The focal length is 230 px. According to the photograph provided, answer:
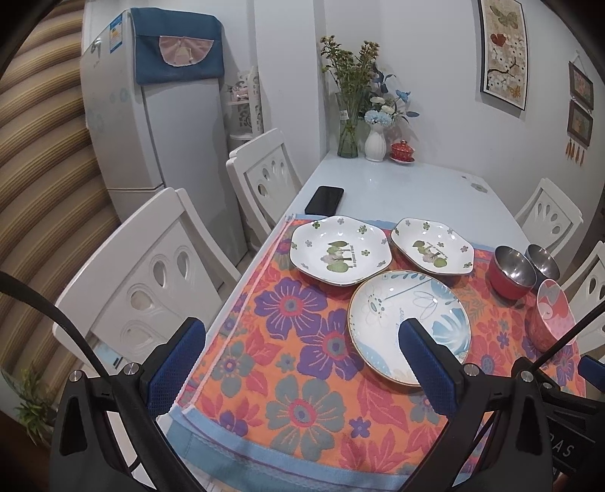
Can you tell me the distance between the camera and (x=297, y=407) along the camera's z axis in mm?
238

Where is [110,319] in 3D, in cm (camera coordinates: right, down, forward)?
(-28.2, 10.0, 25.0)

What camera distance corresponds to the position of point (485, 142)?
0.724m

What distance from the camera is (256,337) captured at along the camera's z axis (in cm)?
31.4

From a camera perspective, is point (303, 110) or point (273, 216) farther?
point (303, 110)

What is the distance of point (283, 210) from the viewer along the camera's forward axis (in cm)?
73.7

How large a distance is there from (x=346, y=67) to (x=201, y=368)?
41.50 inches

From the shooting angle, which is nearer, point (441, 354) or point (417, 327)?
point (441, 354)

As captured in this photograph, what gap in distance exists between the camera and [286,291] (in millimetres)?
383

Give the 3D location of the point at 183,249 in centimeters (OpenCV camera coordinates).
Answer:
(-23.1, -0.7, 41.8)

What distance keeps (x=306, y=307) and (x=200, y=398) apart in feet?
0.693

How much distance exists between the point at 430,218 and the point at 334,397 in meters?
0.515

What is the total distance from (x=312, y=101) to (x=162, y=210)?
2.276 ft

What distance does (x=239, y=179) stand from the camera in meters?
0.538

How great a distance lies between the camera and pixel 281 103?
783mm

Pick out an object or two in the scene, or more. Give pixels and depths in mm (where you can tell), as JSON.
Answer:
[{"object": "round blue-leaf plate", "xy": [385, 322], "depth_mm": 321}, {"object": "fridge", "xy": [159, 121], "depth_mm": 678}, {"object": "pink cartoon bowl", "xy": [551, 318]}, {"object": "dark steel bowl", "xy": [542, 259]}, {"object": "red steel-lined bowl", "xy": [510, 271]}]

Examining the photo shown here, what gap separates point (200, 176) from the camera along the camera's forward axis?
1.018m

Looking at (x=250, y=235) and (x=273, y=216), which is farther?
(x=250, y=235)
